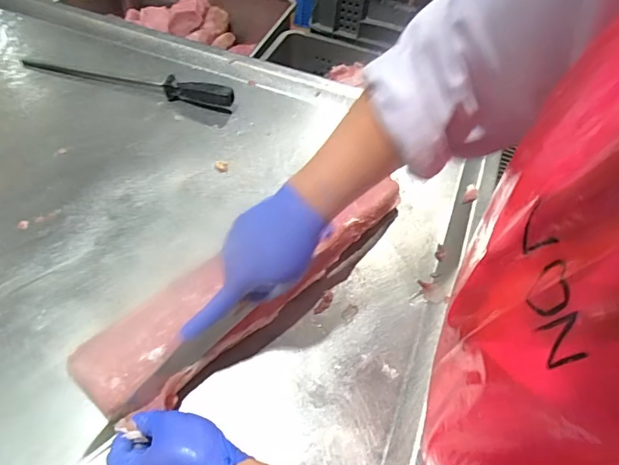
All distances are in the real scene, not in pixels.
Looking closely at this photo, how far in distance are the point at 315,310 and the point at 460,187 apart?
30.1 centimetres

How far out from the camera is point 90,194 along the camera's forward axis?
25.90 inches

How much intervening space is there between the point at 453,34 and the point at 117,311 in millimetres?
469

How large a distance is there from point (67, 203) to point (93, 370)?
288 millimetres

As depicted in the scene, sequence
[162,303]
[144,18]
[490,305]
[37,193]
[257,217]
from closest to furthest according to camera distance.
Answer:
[490,305] < [257,217] < [162,303] < [37,193] < [144,18]

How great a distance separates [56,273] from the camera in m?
0.579

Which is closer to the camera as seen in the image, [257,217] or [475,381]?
[475,381]

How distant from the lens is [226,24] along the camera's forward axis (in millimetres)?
1445

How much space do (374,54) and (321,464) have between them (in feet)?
3.223

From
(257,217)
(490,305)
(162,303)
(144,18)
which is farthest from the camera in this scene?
(144,18)

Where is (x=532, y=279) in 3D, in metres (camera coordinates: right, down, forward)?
(0.122, 0.026, 0.249)

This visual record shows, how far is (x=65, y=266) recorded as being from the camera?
585mm

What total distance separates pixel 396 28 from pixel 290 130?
52.5 cm

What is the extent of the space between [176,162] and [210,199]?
0.091 m

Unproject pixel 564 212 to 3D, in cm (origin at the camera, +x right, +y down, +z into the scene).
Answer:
(13.1, -1.0, 23.3)

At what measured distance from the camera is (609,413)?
192mm

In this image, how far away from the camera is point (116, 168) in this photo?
688mm

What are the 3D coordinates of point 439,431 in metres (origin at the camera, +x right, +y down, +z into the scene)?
(0.097, 0.148, 0.339)

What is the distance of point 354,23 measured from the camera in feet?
3.648

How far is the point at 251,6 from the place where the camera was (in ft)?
4.604

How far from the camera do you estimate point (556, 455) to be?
0.211 meters

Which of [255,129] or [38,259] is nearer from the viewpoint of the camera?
[38,259]

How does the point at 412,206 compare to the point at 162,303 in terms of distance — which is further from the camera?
the point at 412,206
